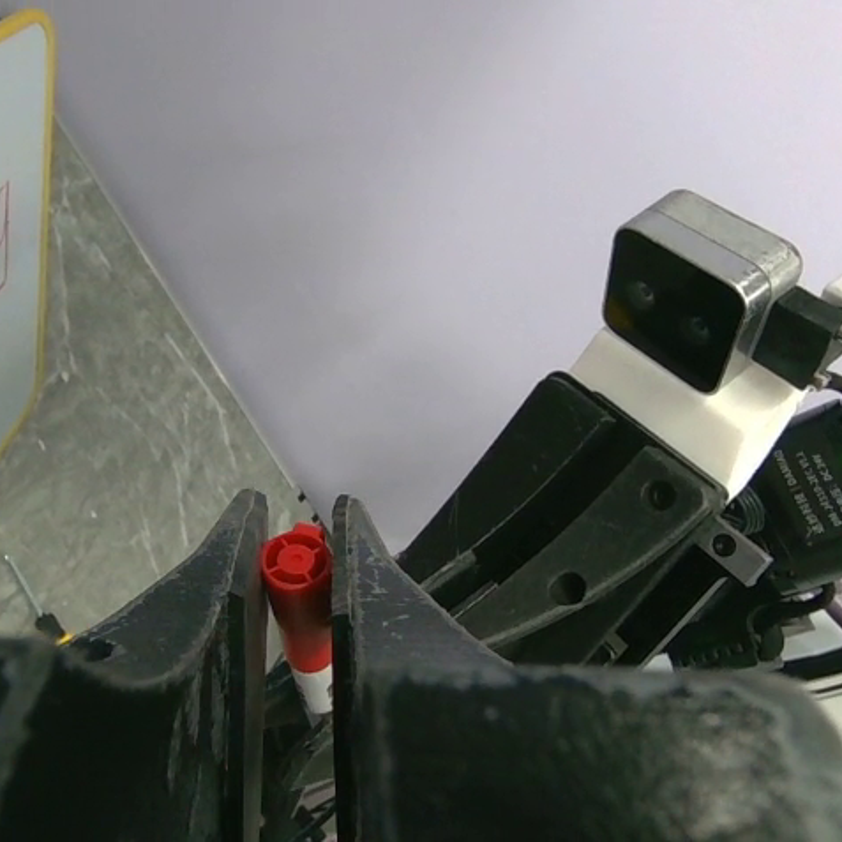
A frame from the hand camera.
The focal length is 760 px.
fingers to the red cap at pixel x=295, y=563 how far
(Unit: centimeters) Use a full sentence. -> The red cap at pixel x=295, y=563 sits 3.0 cm from the gripper's fingertips.
